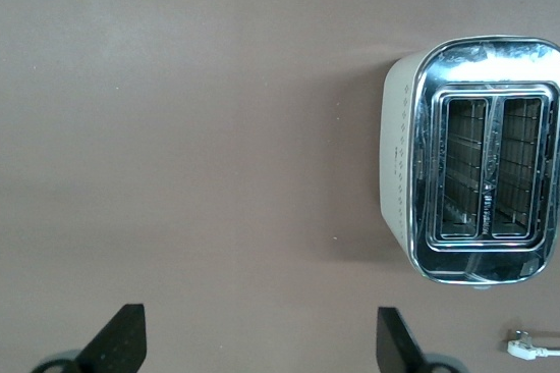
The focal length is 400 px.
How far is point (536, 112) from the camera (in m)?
0.379
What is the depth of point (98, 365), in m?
0.114
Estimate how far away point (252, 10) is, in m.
0.535
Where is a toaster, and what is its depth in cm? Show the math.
Location: (477, 109)
Endpoints: (464, 284), (482, 37)
Span in pixels = √((482 − 464)² + (284 − 37)²) = 248 px
Physical span ≈ 25.0 cm
Distance = focal length × physical span ÷ span in pixels = 400 × 25.0 ÷ 248 = 40.3 cm
